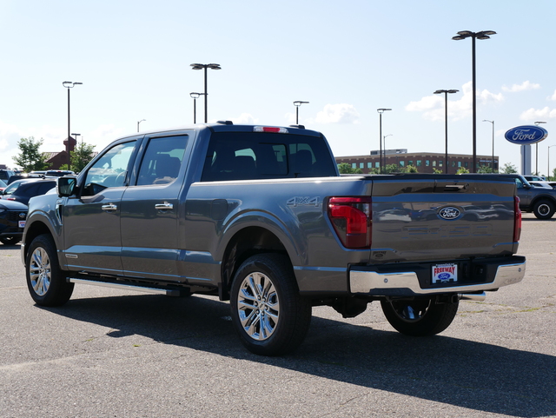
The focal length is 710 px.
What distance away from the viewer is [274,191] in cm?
587

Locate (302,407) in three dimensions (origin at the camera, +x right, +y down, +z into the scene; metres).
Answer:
(0.16, 1.25, 4.47)

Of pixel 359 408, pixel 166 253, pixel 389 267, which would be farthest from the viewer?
pixel 166 253

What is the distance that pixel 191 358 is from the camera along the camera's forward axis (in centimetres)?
584

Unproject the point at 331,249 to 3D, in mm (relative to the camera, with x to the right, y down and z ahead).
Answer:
(403, 308, 5348)

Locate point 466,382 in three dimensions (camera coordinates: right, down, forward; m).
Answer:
(1.35, 1.25, 5.09)

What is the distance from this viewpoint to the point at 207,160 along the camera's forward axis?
6.89m

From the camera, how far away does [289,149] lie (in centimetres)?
750

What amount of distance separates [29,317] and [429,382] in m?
4.68

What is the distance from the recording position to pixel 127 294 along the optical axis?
32.6 ft

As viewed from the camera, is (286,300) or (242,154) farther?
(242,154)

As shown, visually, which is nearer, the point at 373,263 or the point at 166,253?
the point at 373,263

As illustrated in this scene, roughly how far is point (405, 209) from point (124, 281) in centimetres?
359

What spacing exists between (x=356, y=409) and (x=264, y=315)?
168cm

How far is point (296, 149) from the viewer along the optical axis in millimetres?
7562

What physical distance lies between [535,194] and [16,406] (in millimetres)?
27868

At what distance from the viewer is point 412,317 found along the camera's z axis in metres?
6.81

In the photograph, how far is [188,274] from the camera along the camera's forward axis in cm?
669

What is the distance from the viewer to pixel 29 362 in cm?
570

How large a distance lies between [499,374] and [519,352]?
0.86 metres

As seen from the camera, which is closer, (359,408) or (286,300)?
(359,408)

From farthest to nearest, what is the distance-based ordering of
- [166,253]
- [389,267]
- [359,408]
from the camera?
[166,253]
[389,267]
[359,408]

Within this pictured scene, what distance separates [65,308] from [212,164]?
296 centimetres
